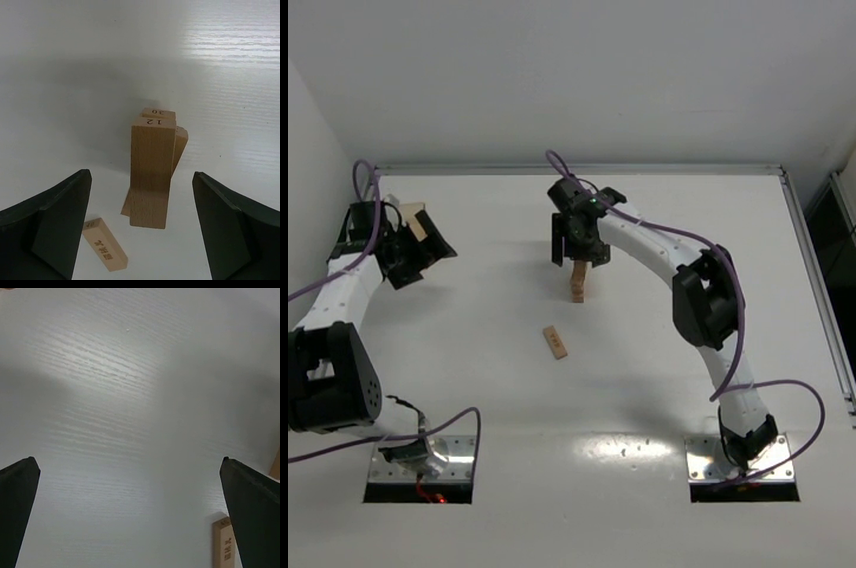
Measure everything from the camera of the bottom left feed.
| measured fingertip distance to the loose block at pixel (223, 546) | 28.6 centimetres. |
